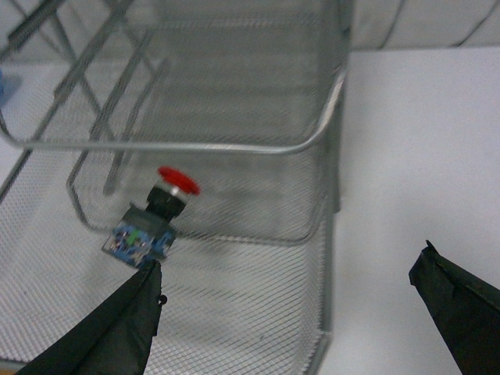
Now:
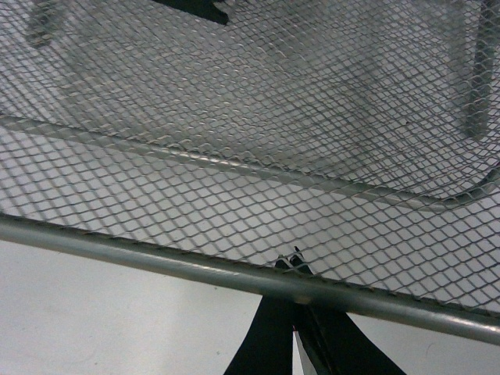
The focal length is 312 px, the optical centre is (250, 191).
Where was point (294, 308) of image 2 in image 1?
on the gripper
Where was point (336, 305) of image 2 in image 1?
on the gripper
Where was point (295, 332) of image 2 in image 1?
on the gripper
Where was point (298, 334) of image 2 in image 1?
on the gripper
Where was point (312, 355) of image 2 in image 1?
on the gripper
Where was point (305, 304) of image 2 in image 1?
on the gripper
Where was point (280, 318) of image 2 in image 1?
on the gripper
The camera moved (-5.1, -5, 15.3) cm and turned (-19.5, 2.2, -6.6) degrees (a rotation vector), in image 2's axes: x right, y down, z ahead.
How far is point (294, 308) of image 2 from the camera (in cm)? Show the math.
Match in image 1: it moves with the camera, so can't triangulate
Depth by eye ≈ 7.6 cm
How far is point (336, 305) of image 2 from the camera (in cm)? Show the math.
Match in image 1: it moves with the camera, so can't triangulate
Depth by eye ≈ 7.3 cm
